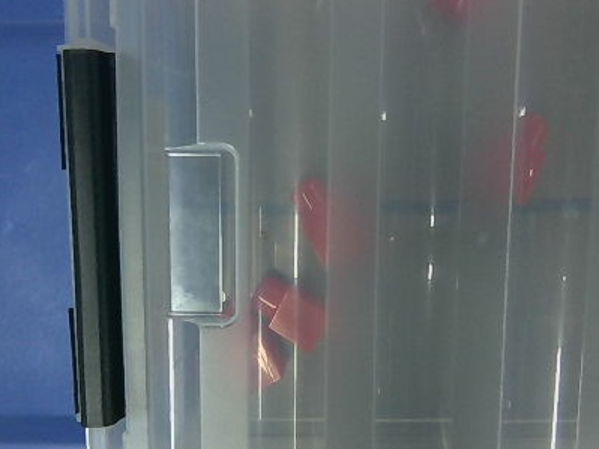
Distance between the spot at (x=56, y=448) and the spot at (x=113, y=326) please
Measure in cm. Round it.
22 centimeters
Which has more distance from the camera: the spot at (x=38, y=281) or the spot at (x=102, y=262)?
The spot at (x=38, y=281)
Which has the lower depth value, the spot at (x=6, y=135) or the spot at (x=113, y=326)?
The spot at (x=113, y=326)
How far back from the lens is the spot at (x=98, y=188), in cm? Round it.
31 centimeters
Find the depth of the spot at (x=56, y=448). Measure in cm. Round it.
49 centimeters
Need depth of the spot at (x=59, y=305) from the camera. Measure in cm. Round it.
50 centimeters
